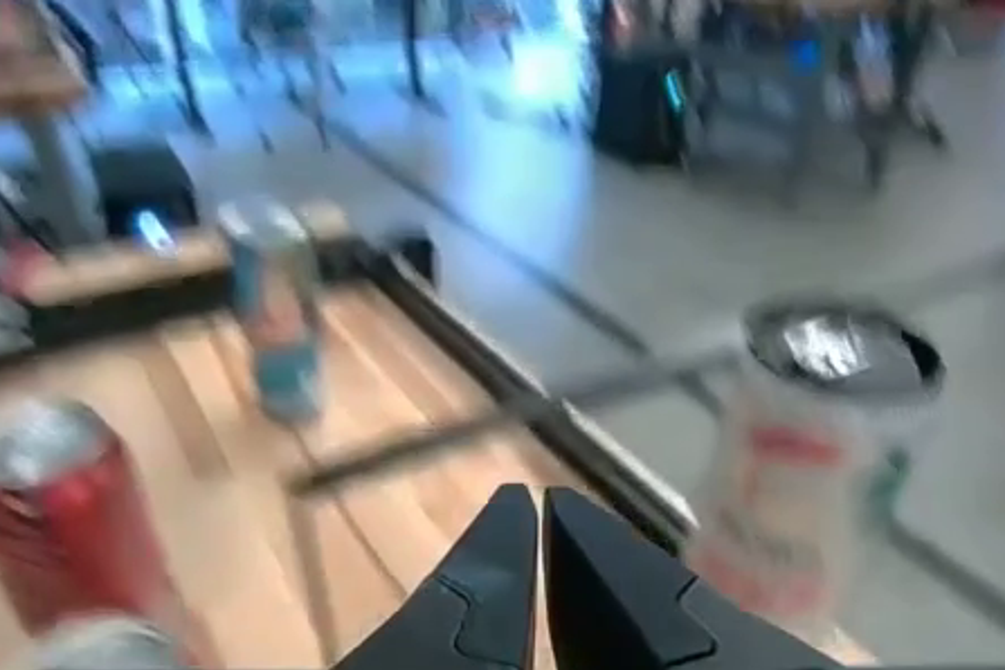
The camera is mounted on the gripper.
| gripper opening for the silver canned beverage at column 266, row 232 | 2.0 inches |
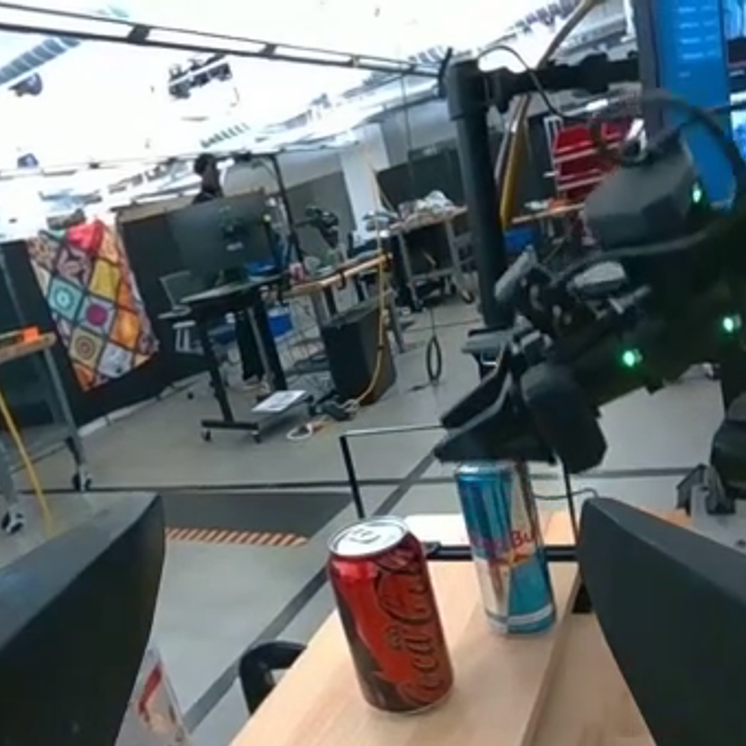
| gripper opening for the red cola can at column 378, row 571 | 2.5 inches |
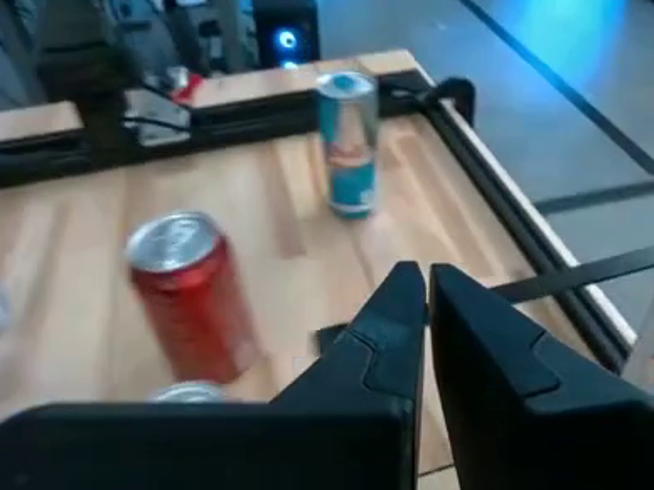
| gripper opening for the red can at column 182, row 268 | 2.3 inches |
